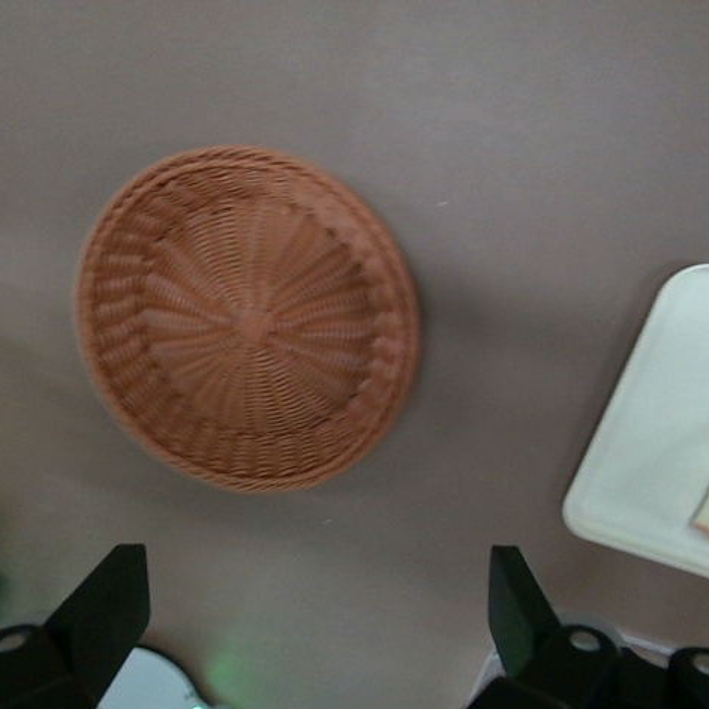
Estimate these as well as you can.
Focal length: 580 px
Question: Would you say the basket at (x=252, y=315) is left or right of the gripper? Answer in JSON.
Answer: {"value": "left"}

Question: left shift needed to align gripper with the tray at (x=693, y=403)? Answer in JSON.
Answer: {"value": false}

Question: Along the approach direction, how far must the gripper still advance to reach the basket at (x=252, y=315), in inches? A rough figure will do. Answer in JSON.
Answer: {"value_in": 15}

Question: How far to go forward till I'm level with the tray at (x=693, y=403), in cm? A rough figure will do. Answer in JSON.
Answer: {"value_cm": 33}

